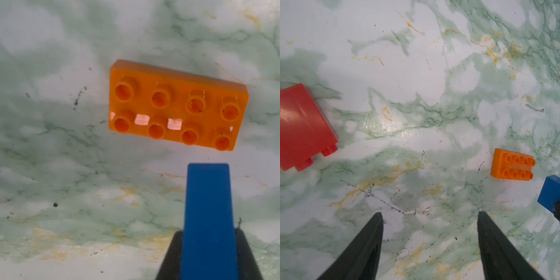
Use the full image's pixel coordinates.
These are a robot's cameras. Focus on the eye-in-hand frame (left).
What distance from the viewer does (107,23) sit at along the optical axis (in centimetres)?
10.9

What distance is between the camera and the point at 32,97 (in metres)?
0.14

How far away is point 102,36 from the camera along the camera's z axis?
0.11m

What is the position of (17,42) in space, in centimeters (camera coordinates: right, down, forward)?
(-5.4, -4.2, 12.3)

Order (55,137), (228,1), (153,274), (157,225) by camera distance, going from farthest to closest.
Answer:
1. (153,274)
2. (157,225)
3. (55,137)
4. (228,1)

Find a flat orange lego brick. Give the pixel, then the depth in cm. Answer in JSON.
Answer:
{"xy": [177, 106], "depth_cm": 11.2}

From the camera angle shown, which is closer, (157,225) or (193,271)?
(193,271)

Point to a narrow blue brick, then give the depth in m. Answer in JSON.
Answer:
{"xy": [207, 225], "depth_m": 0.075}

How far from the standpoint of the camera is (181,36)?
10.5 centimetres

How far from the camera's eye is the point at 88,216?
18.0cm

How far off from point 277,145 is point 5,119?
0.478 feet

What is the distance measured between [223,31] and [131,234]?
13.8 centimetres

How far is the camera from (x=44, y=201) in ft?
0.58

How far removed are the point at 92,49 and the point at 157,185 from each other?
82 millimetres

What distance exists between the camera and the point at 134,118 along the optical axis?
120 millimetres

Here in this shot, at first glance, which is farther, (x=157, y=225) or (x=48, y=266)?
(x=48, y=266)

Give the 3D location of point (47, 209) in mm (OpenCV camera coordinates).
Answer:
(-55, 39, 182)

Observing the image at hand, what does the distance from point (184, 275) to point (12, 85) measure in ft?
0.38

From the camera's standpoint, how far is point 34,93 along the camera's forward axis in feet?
0.45
